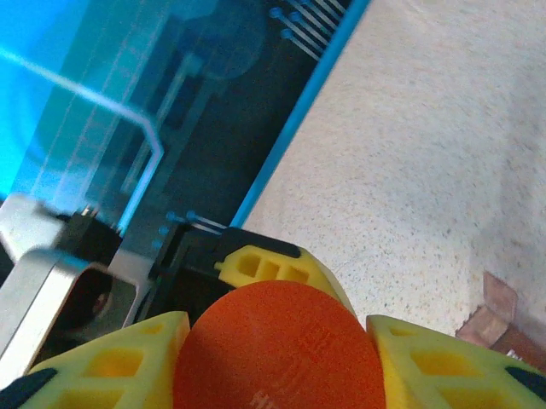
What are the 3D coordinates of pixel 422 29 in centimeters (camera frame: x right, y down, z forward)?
(22.0, -26.5, 49.1)

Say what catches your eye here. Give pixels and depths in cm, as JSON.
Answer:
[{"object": "round orange cap", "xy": [273, 349], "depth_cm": 7.4}]

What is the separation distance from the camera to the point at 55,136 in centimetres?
58.3

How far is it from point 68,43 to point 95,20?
60 mm

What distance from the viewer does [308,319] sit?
7.7 cm

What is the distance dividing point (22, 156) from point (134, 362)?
658 mm

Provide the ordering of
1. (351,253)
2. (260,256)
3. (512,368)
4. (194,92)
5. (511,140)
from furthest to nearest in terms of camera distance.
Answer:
(194,92) → (351,253) → (511,140) → (260,256) → (512,368)

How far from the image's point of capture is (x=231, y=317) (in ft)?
0.26

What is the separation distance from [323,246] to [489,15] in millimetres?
359

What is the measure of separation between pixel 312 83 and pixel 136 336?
717mm

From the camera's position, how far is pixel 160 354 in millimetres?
68

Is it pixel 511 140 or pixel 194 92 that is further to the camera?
pixel 194 92

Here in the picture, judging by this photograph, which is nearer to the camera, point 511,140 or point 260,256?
point 260,256

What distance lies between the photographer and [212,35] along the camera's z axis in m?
0.62

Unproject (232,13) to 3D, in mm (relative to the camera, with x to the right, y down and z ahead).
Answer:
(-79, -368, 625)

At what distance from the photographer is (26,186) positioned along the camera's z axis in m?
0.59

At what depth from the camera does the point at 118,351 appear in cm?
7.0

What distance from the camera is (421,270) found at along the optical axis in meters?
0.35
